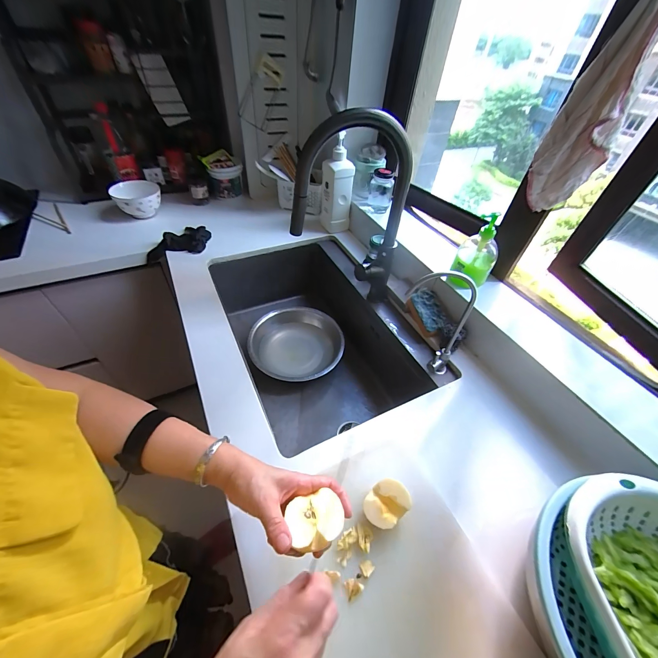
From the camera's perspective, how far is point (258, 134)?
1.005m

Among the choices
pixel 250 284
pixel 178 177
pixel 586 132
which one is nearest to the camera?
pixel 586 132

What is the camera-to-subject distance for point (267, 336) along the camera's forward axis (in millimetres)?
935

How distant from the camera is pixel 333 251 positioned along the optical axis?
980 millimetres

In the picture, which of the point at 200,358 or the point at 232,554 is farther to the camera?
the point at 232,554

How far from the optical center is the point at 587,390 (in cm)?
58.7

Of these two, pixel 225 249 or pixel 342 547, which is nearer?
pixel 342 547

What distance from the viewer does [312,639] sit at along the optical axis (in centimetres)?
23.6

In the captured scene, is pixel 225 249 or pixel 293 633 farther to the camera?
pixel 225 249

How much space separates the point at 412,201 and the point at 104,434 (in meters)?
0.990

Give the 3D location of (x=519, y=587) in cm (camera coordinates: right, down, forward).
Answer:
(25.8, 34.9, 40.3)

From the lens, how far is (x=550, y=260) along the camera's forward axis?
31.61 inches

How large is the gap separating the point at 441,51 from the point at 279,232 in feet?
2.408

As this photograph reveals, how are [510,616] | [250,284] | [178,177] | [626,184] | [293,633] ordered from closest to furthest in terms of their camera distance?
[293,633], [510,616], [626,184], [250,284], [178,177]

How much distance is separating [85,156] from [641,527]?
5.162 ft

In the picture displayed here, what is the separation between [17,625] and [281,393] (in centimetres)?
68.0

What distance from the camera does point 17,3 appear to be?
777mm

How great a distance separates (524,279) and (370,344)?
473mm

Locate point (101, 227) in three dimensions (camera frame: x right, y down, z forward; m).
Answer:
(-0.726, -0.324, 0.952)

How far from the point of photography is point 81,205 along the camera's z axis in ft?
3.400

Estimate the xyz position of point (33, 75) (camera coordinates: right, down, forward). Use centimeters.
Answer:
(-87.5, -74.9, 88.2)

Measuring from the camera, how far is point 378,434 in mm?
522

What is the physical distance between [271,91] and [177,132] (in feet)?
1.248
